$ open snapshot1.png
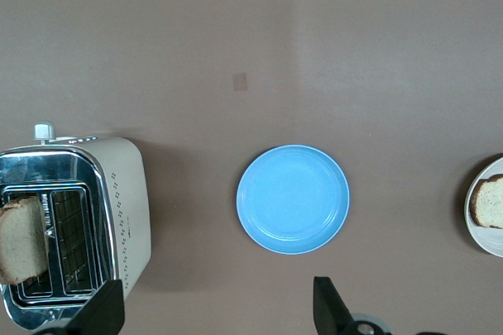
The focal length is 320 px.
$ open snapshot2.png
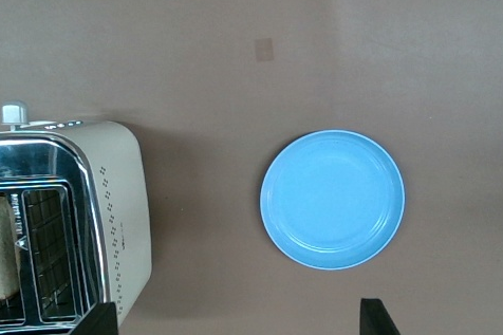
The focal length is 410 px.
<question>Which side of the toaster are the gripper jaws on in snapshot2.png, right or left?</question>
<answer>Right.</answer>
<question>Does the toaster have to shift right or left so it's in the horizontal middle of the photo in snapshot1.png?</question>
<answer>Right.</answer>
